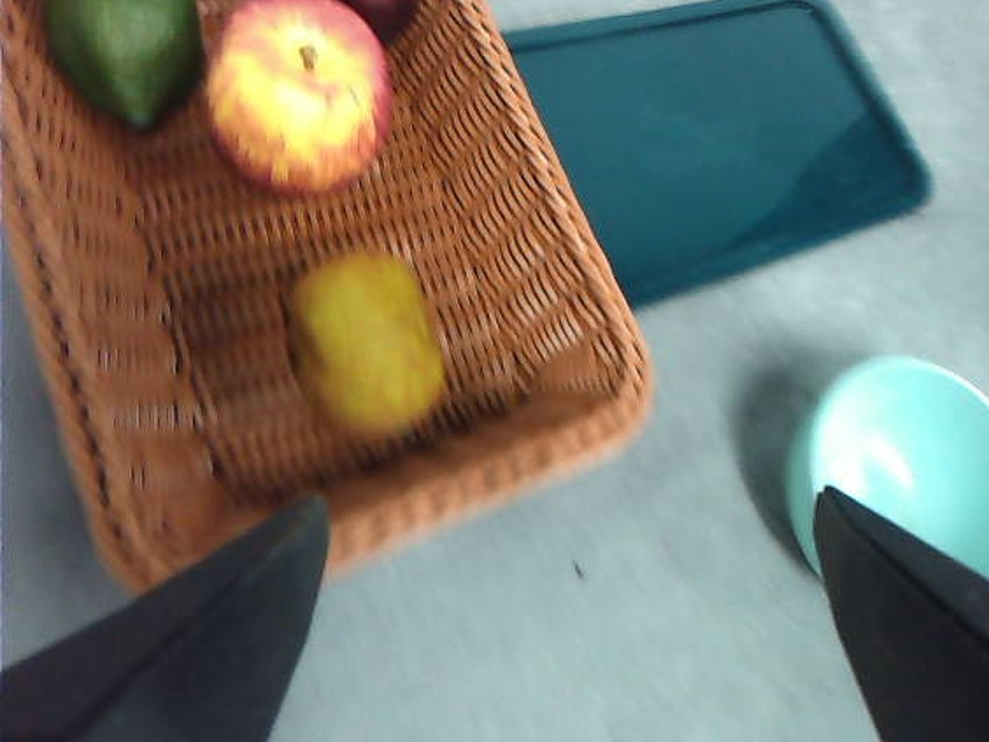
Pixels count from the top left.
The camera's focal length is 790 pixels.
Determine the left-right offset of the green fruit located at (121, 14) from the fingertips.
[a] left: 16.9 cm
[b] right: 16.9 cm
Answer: [a] left: 16.9 cm
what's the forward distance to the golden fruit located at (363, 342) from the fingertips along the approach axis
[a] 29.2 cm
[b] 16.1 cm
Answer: [b] 16.1 cm
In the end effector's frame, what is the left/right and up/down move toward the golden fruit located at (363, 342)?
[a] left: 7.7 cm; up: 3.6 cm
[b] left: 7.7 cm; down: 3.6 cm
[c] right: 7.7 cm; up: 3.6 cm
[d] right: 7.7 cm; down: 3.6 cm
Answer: [b] left: 7.7 cm; down: 3.6 cm
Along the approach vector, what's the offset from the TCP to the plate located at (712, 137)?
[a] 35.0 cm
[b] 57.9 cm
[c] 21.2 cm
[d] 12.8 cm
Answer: [a] 35.0 cm
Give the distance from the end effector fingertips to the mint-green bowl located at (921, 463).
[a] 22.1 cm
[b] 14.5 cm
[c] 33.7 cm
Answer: [c] 33.7 cm
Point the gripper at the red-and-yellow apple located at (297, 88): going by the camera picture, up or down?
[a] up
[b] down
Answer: [a] up
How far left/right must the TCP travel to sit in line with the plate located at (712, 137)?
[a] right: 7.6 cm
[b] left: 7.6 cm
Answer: [a] right: 7.6 cm
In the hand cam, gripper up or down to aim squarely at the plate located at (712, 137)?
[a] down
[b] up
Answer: [b] up
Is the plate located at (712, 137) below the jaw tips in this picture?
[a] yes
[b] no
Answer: [b] no
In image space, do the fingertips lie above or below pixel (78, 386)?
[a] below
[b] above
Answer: [a] below
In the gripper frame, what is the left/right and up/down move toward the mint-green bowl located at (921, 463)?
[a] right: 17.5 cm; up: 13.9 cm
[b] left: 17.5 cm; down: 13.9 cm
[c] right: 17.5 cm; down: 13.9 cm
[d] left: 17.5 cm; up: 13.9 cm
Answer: [c] right: 17.5 cm; down: 13.9 cm
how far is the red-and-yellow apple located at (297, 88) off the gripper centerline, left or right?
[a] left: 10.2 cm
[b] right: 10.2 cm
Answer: [a] left: 10.2 cm
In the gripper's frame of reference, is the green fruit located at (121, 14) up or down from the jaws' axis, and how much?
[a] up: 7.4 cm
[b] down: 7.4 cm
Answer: [a] up: 7.4 cm
